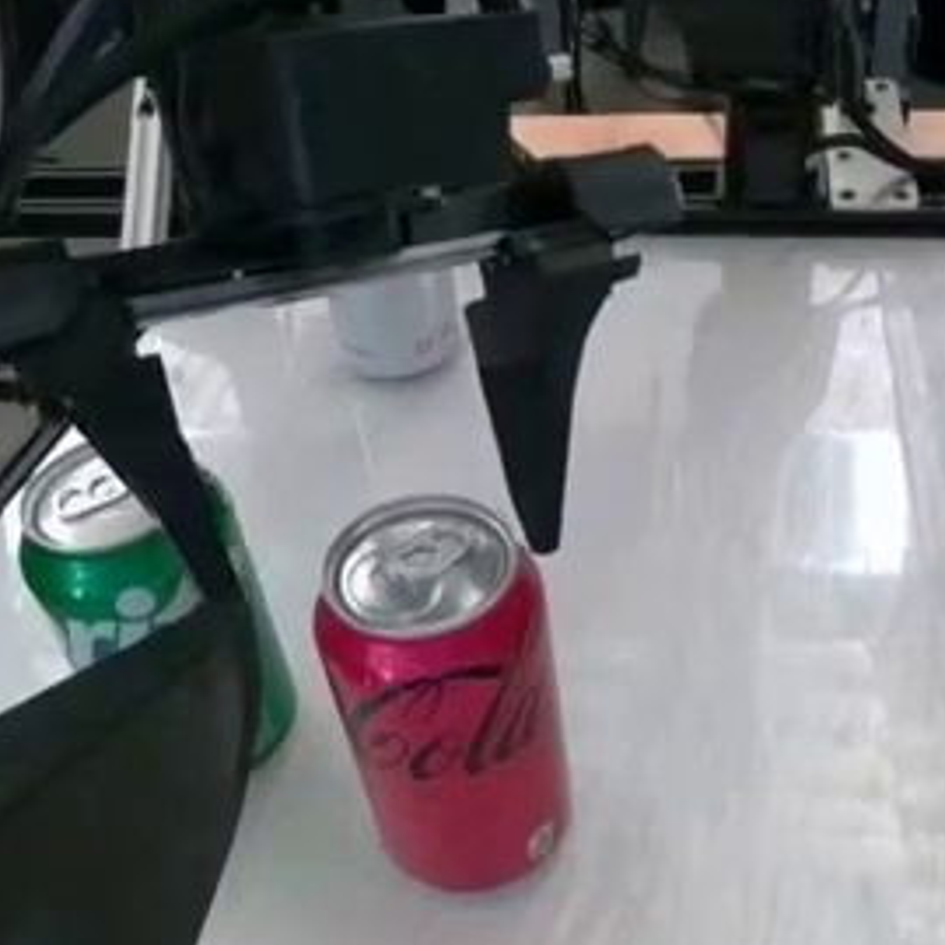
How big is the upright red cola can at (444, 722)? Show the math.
True size ~ 12.2 cm
Opposite edges: (414, 500), (468, 892)
Size in pixels = sqrt((468 - 414)**2 + (892 - 500)**2) = 396 px
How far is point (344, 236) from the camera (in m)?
0.261
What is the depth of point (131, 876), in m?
0.081
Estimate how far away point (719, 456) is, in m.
0.540
